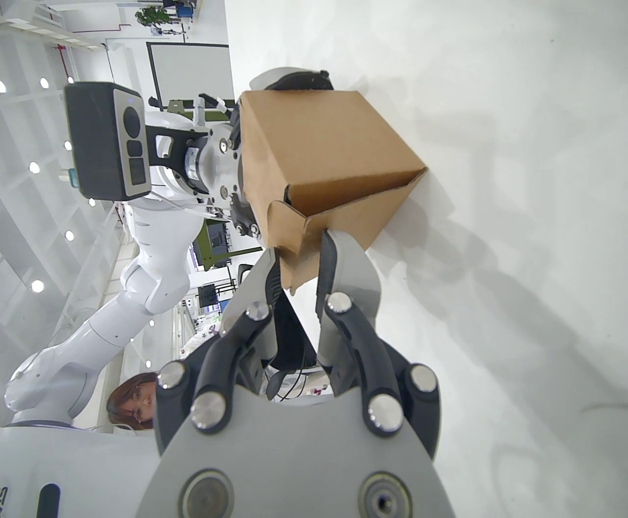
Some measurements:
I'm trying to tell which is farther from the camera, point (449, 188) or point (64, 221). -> Point (64, 221).
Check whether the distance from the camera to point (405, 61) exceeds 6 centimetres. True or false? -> True.
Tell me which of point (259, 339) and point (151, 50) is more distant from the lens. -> Point (151, 50).
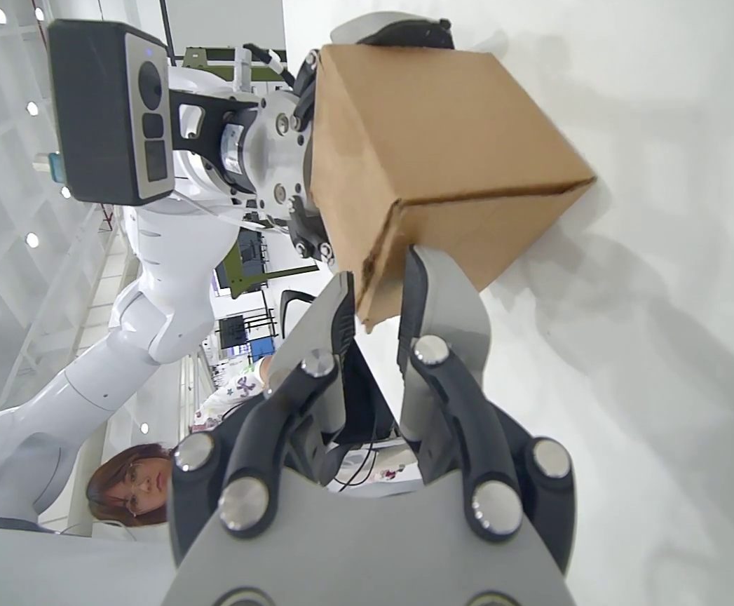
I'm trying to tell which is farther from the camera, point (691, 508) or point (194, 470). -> Point (691, 508).
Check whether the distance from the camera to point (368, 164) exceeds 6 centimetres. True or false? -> True.
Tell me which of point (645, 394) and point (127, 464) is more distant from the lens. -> Point (127, 464).
